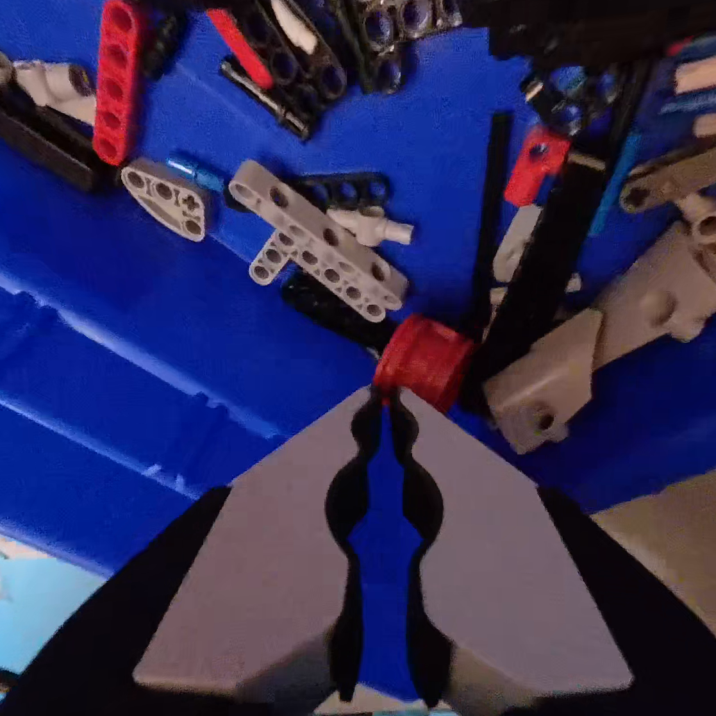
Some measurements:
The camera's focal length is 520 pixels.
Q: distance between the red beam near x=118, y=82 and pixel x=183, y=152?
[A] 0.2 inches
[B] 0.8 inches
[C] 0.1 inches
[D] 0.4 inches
B
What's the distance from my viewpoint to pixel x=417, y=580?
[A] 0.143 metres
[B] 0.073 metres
B
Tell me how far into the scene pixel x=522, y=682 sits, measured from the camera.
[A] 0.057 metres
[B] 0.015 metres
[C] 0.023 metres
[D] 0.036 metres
A
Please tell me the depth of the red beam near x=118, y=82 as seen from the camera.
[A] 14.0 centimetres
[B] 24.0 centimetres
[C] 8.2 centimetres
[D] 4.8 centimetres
A
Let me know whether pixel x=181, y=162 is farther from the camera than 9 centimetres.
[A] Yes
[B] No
A
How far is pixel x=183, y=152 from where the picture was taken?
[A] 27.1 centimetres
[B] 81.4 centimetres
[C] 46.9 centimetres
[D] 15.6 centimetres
D
